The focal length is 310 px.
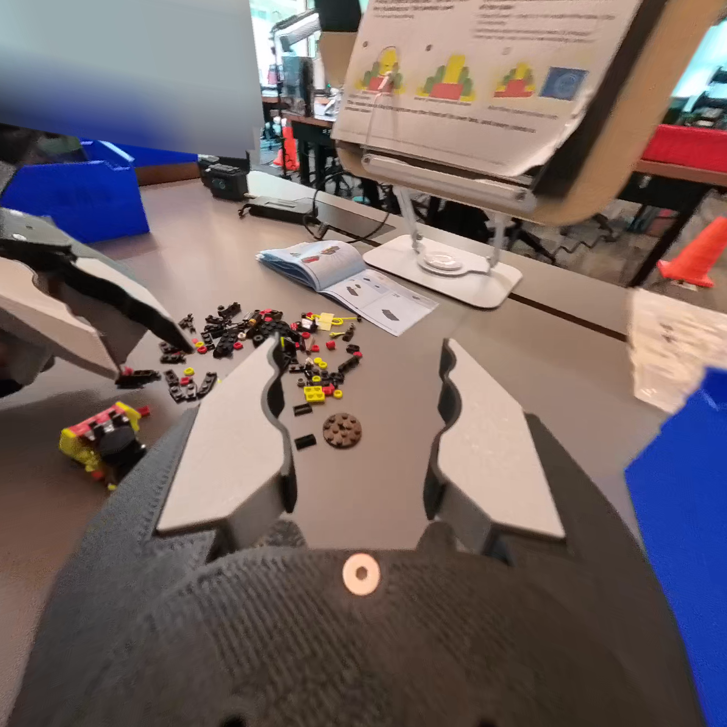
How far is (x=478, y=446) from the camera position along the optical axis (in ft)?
0.25

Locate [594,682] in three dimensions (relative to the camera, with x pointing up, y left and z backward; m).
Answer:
(-0.041, -0.030, -0.040)

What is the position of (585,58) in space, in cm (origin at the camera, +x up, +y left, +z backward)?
(27.5, -20.0, -27.5)

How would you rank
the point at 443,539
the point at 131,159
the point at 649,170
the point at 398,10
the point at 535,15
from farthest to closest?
the point at 649,170
the point at 131,159
the point at 398,10
the point at 535,15
the point at 443,539

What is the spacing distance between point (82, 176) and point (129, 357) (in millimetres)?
310

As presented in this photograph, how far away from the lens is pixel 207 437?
7.9 centimetres

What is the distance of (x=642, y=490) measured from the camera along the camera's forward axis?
215mm

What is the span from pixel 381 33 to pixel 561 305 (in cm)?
41.0

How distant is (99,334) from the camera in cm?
16.3

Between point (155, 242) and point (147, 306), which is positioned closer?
point (147, 306)

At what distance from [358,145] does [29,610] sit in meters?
0.50

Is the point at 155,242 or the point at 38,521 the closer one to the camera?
the point at 38,521

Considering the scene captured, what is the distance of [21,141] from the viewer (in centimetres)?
18.3

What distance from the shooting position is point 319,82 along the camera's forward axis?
2152mm

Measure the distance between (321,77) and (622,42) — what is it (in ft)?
8.34

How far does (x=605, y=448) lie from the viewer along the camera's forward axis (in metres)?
0.26

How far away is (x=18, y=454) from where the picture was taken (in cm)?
21.5
